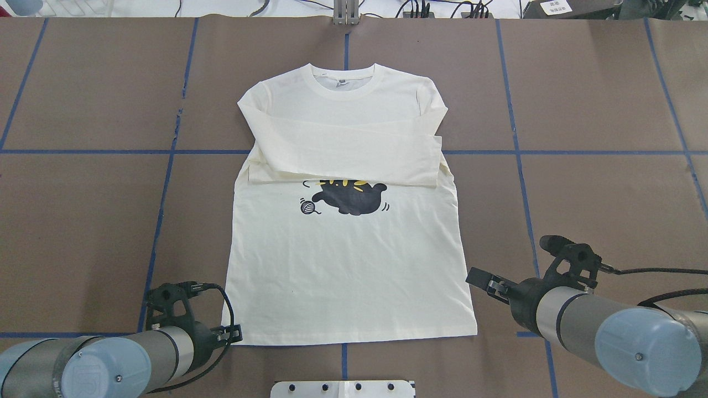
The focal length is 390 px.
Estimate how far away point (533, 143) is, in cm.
90.6
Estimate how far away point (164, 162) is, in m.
0.889
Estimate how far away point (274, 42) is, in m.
1.016
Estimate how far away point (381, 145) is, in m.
0.898
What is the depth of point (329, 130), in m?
0.908
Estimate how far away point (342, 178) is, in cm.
86.7
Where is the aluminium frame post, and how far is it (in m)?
(346, 12), 0.991 m
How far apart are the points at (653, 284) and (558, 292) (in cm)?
47.9
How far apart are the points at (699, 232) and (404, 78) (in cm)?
73.8
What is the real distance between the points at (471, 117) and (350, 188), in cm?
34.5
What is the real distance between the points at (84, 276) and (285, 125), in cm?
52.6
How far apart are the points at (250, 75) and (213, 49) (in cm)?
12.3
